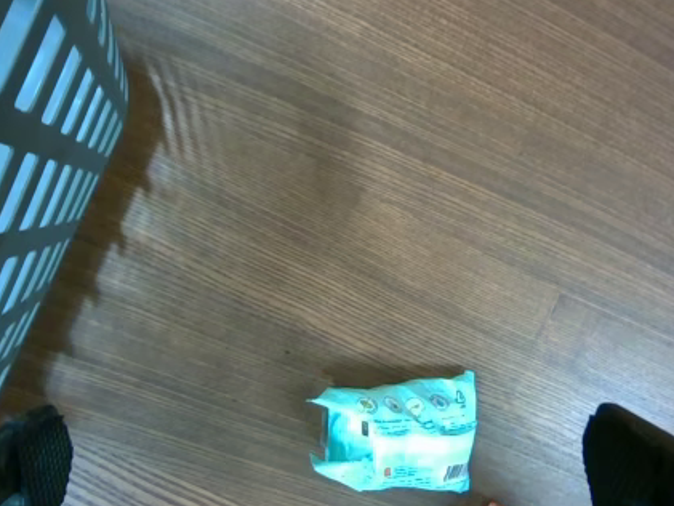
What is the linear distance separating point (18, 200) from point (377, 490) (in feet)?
0.966

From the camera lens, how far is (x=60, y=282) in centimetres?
31.5

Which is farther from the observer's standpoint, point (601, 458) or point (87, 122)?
point (87, 122)

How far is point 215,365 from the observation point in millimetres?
333

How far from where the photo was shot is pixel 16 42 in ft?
0.375

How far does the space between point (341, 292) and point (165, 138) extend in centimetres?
14.9

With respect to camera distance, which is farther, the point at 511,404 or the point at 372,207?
the point at 511,404

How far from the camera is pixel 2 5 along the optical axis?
0.101m

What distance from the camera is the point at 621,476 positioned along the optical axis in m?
0.083

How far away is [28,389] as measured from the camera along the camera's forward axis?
0.314m

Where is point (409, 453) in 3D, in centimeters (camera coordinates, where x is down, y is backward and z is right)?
(12.3, -31.8, 4.4)

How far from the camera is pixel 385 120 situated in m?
0.345

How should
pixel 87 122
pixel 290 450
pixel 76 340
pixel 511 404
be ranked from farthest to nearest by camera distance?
pixel 511 404, pixel 290 450, pixel 76 340, pixel 87 122

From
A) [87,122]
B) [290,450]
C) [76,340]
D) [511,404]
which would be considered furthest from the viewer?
[511,404]

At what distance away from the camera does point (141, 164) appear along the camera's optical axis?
1.049 feet

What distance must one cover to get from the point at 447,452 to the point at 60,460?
278mm

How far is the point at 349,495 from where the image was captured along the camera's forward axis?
353 millimetres

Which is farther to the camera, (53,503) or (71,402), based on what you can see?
(71,402)

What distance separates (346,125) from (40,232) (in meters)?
0.197

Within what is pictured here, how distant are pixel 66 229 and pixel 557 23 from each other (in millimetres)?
344

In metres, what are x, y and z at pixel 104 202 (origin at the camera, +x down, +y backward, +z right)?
(-0.031, -0.317, -0.143)

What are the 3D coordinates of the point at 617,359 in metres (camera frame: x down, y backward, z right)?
(0.078, -0.383, 0.206)
